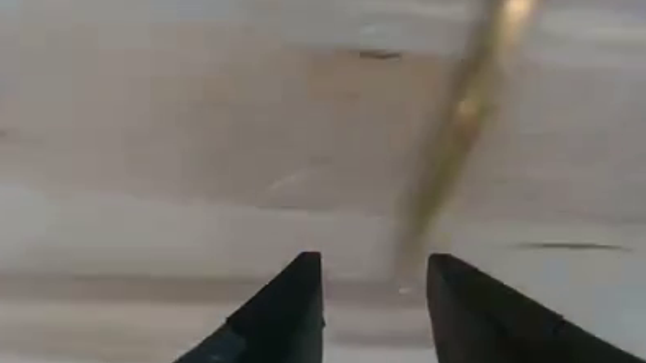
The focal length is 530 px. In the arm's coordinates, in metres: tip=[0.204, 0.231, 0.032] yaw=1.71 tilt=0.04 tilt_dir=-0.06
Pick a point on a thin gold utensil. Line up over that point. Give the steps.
Thin gold utensil: at (481, 89)
Where the gripper would land: (371, 200)
Error right in the picture ≈ 0.027 m
Error up in the picture ≈ 0.031 m
Picture right, in the arm's axes = (cos(yaw), sin(yaw)) = (cos(1.71), sin(1.71)) = (-0.139, 0.990)
Picture up, in the arm's axes = (-sin(yaw), cos(yaw)) = (-0.990, -0.139)
Move = error right × picture right + error up × picture up = 0.027 × (-0.139, 0.990) + 0.031 × (-0.990, -0.139) = (-0.034, 0.022) m
Goal = tip + move = (0.204, 0.231) + (-0.034, 0.022) = (0.170, 0.253) m
Length of the move = √((-0.034)² + 0.022²) = 0.040 m
Lined up to begin with (within 0.02 m)? 0.040 ≥ 0.02, so no
